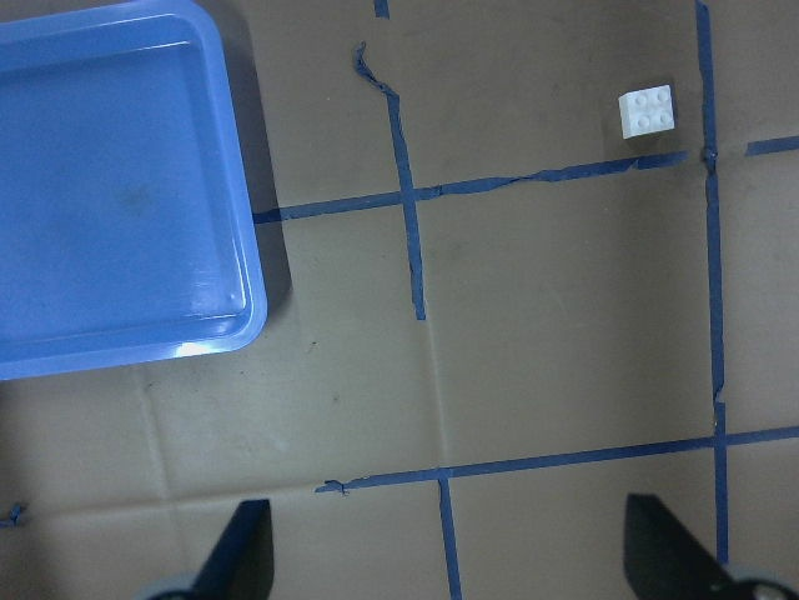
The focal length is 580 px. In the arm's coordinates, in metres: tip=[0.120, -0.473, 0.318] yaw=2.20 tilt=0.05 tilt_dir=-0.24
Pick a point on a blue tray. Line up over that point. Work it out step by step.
Blue tray: pixel (129, 250)
Going straight down, the gripper lands at: (432, 321)
Error right in the image ~ -0.248 m
Error up in the image ~ 0.062 m
Image right, in the arm's axes = (cos(yaw), sin(yaw)) = (cos(2.20), sin(2.20)) = (-0.589, 0.808)
Image up, in the arm's axes = (-sin(yaw), cos(yaw)) = (-0.808, -0.589)
Move = error right * image right + error up * image up = -0.248 * (-0.589, 0.808) + 0.062 * (-0.808, -0.589) = (0.096, -0.237) m
Goal = tip + move = (0.120, -0.473) + (0.096, -0.237) = (0.216, -0.710) m
Length of the move = sqrt(0.096**2 + (-0.237)**2) = 0.256 m
Lined up before moving (within 0.02 m)? 0.256 >= 0.02, so no
